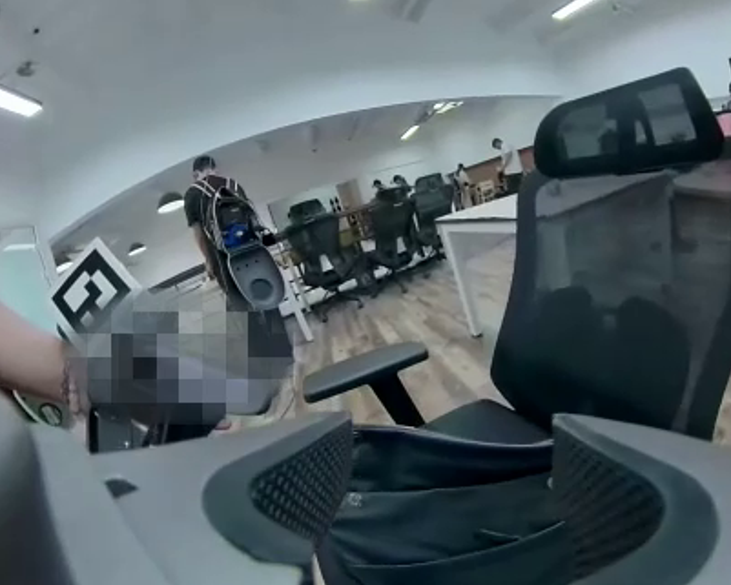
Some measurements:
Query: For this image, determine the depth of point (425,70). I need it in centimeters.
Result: Close to 317.3 cm.
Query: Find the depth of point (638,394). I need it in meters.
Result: I'd estimate 0.279 m.
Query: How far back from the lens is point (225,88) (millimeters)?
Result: Around 2838 mm.
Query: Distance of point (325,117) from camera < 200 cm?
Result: No
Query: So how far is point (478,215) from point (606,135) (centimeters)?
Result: Around 80.4 cm, point to point.
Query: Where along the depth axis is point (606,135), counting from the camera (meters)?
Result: That's 0.325 m.
